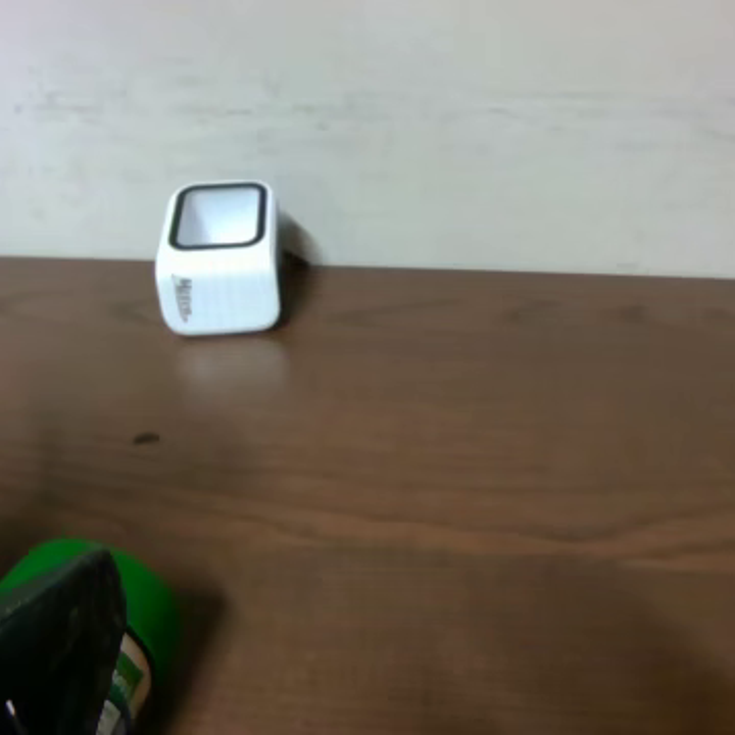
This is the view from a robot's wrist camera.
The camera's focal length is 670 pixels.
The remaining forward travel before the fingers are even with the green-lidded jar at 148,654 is 0.100m.
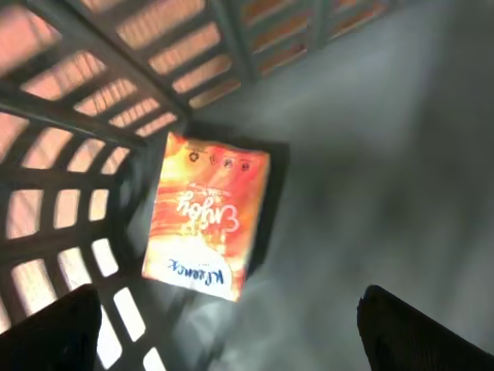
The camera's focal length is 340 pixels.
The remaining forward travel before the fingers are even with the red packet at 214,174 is 0.077m.
